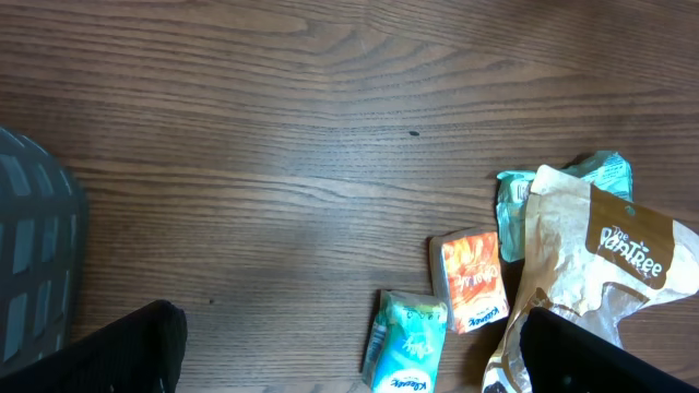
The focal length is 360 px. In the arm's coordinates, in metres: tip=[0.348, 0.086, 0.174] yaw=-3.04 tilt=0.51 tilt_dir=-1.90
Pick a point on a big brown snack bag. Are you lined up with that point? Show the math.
Big brown snack bag: pixel (613, 265)
Going straight down, the gripper lands at: (295, 242)
Offset right in the image ≈ 0.225 m
Offset up in the image ≈ -0.014 m
Image right, in the arm's axes = (cos(yaw), sin(yaw)) = (cos(-3.04), sin(-3.04)) = (-0.995, -0.101)
Image up, in the arm's axes = (-sin(yaw), cos(yaw)) = (0.101, -0.995)
Move = offset right × image right + offset up × image up = 0.225 × (-0.995, -0.101) + (-0.014) × (0.101, -0.995) = (-0.225, -0.009) m
Target = tip + move = (0.348, 0.086) + (-0.225, -0.009) = (0.123, 0.077) m
Length of the move = √((-0.225)² + (-0.009)²) = 0.225 m
Lined up (within 0.02 m)? 0.225 ≥ 0.02, so no
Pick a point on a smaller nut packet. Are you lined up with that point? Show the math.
Smaller nut packet: pixel (464, 261)
Going straight down, the gripper lands at: (295, 242)
Offset right in the image ≈ 0.129 m
Offset up in the image ≈ -0.014 m
Image right, in the arm's axes = (cos(yaw), sin(yaw)) = (cos(-3.04), sin(-3.04)) = (-0.995, -0.101)
Image up, in the arm's axes = (-sin(yaw), cos(yaw)) = (0.101, -0.995)
Move = offset right × image right + offset up × image up = 0.129 × (-0.995, -0.101) + (-0.014) × (0.101, -0.995) = (-0.130, 0.001) m
Target = tip + move = (0.348, 0.086) + (-0.130, 0.001) = (0.218, 0.087) m
Length of the move = √((-0.130)² + 0.001²) = 0.130 m
Lined up (within 0.02 m)? 0.130 ≥ 0.02, so no
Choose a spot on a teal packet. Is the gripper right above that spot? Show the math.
Teal packet: pixel (409, 329)
Going straight down, the gripper lands at: (295, 242)
Offset right in the image ≈ 0.079 m
Offset up in the image ≈ -0.060 m
Image right, in the arm's axes = (cos(yaw), sin(yaw)) = (cos(-3.04), sin(-3.04)) = (-0.995, -0.101)
Image up, in the arm's axes = (-sin(yaw), cos(yaw)) = (0.101, -0.995)
Move = offset right × image right + offset up × image up = 0.079 × (-0.995, -0.101) + (-0.060) × (0.101, -0.995) = (-0.085, 0.052) m
Target = tip + move = (0.348, 0.086) + (-0.085, 0.052) = (0.263, 0.138) m
Length of the move = √((-0.085)² + 0.052²) = 0.100 m
Lined up (within 0.02 m)? 0.100 ≥ 0.02, so no
